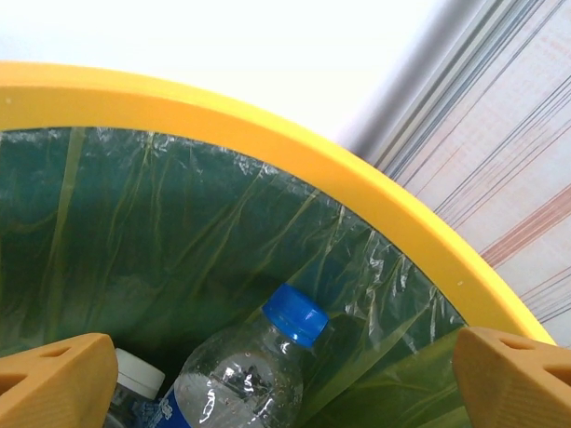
Question: 36 centimeters — is the surface at (335, 130) closer than that to the camera?
A: No
B: Yes
Answer: A

Question: Is the distance from the camera to the surface at (108, 232) greater than the distance to the surface at (485, 118)?
A: Yes
B: No
Answer: B

Question: Is it the surface at (13, 381) or the surface at (231, 28) that's farther from the camera?
A: the surface at (13, 381)
B: the surface at (231, 28)
Answer: B

